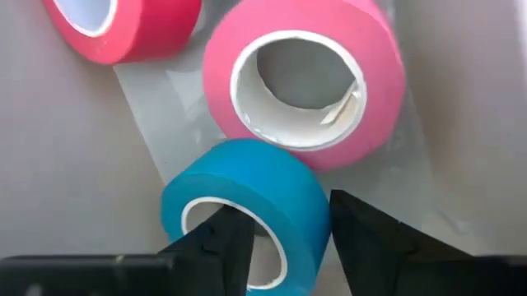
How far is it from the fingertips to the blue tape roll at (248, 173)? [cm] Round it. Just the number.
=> 3
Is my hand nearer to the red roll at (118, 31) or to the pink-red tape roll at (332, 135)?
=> pink-red tape roll
